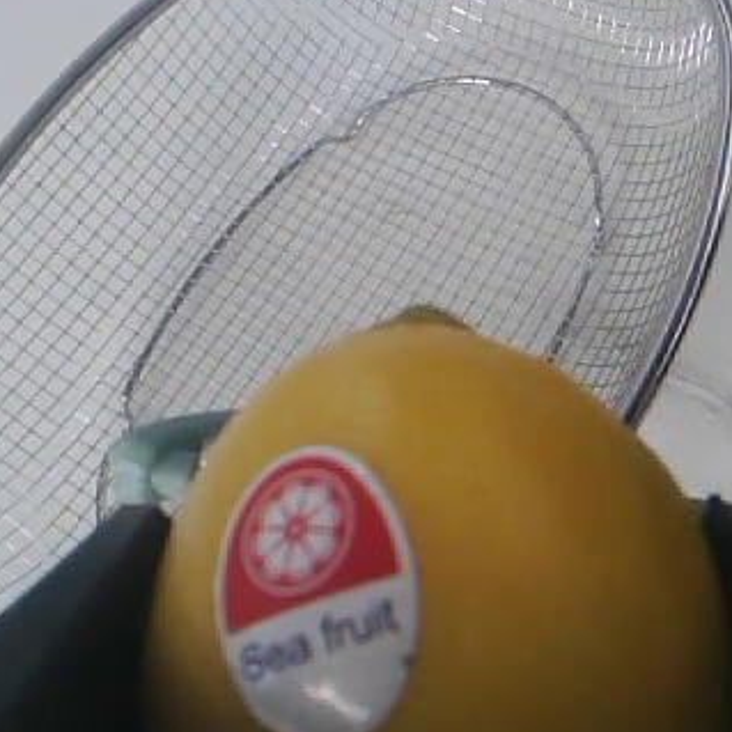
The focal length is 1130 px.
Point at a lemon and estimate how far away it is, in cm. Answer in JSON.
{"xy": [439, 623], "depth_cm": 8.7}
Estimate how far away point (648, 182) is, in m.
0.364
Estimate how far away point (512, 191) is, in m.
0.381
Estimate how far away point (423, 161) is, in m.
0.395
